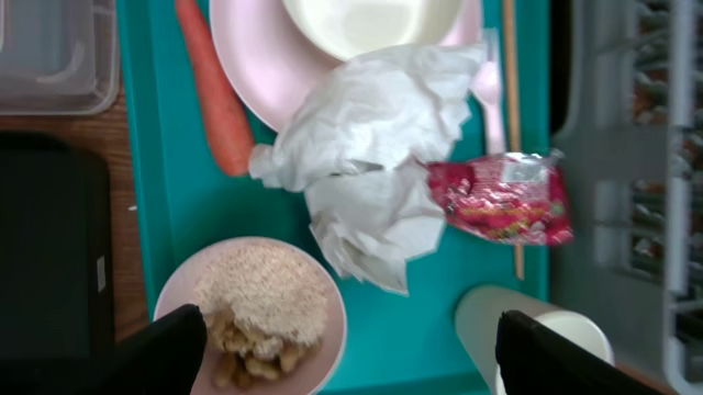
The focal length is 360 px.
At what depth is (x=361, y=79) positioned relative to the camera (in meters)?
0.203

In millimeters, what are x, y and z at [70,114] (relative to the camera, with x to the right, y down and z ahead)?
(-192, -58, 241)

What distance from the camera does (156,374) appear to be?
7.4 centimetres

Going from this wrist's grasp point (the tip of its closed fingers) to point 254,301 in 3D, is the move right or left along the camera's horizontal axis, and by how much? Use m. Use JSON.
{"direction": "left", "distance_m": 0.067}

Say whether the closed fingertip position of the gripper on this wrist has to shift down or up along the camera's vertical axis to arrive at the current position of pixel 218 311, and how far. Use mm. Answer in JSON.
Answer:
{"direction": "down", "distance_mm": 45}

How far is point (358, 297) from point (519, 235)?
5.11 inches

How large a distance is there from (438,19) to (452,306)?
219mm

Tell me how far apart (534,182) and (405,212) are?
0.107 meters

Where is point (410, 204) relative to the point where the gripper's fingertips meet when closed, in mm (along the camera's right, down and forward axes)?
(38, -30, 132)

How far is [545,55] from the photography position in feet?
0.884

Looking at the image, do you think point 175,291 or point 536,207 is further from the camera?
point 536,207

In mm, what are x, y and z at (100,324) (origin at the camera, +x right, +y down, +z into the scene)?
(-169, 84, 236)

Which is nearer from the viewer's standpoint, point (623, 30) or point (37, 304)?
point (623, 30)

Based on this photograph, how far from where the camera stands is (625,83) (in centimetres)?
22.2

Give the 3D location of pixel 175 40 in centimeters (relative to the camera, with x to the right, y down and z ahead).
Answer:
(-12.3, -11.0, 24.5)

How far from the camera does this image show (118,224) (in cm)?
25.4

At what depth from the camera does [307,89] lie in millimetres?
255

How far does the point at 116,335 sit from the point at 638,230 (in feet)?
1.193

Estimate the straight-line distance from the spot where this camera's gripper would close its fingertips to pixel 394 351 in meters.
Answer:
0.217

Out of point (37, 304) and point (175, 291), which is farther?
point (37, 304)

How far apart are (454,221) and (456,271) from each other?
0.180 feet

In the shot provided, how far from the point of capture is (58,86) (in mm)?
236

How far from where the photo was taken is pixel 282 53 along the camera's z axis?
0.251m

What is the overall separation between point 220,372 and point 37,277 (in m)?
0.145

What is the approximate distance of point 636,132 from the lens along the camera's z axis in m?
0.215
